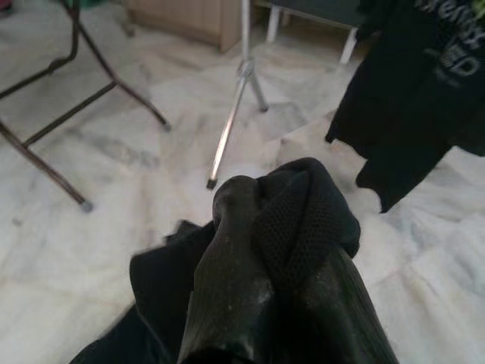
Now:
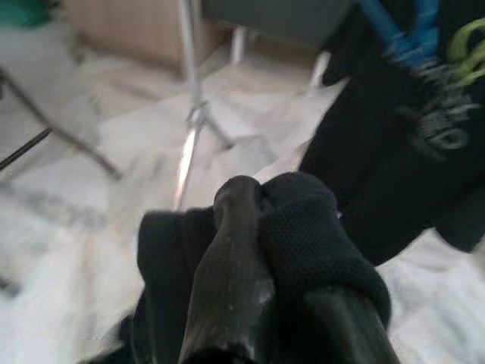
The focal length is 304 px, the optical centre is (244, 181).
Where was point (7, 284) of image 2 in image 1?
[82, 201]
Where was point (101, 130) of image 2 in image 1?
[151, 92]
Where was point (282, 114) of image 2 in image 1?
[312, 86]
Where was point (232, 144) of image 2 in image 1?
[267, 108]
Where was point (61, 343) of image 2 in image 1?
[127, 248]
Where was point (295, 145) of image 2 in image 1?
[324, 112]
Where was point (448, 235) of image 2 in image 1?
[459, 143]
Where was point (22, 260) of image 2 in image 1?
[92, 187]
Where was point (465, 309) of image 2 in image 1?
[475, 253]
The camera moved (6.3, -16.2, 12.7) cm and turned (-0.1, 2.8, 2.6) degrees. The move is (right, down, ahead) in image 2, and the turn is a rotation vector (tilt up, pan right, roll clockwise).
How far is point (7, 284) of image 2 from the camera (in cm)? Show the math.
Match in image 1: (82, 201)
Lens distortion: too large to triangulate
Depth by eye ~ 68.8 cm
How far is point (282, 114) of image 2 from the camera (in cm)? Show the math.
Match in image 1: (312, 86)
Lens distortion: small
Corrected for the turn = (312, 86) rotated by (0.1, -2.8, -2.6) degrees = (292, 84)
Disparity in y = 84 - 114 = -30 px
Pixels from centre = 84 - 181 = -97 px
Depth = (focal length * move down - pixels from centre * move ahead) / disparity = (304 * (-16.2) - (-97) * 12.7) / (-30) = (-4924.8 - (-1231.9)) / (-30) = -3692.9 / (-30) = 123.1 cm
